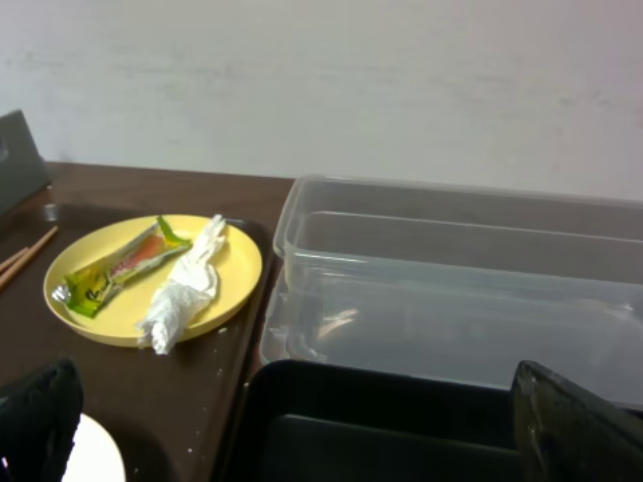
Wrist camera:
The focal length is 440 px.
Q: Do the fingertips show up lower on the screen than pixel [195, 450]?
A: No.
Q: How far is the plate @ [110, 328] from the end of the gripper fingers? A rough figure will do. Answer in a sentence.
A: The gap from the gripper tips to the plate @ [110, 328] is around 11 inches.
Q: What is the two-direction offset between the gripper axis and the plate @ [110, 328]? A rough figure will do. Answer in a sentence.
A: To line the gripper up with the plate @ [110, 328] in its own frame, it should move 6 inches left and 5 inches down.
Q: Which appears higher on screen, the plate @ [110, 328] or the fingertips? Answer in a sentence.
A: The plate @ [110, 328] is higher in the picture.
